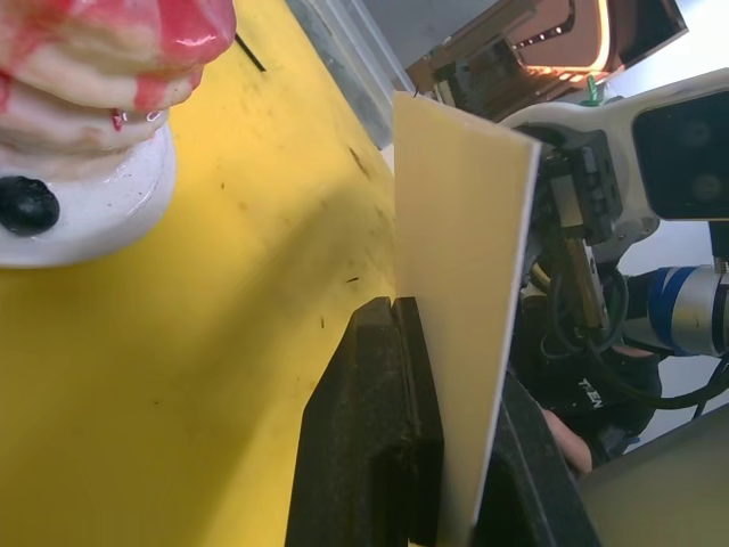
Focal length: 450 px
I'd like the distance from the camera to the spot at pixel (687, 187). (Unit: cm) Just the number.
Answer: 14.2
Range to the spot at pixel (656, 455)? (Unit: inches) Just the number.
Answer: 8.9
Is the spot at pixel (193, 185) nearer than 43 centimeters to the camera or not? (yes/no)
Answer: Yes.
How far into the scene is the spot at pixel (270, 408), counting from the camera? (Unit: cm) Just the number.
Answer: 15.5
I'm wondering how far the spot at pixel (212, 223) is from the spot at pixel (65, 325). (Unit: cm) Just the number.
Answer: 7.3
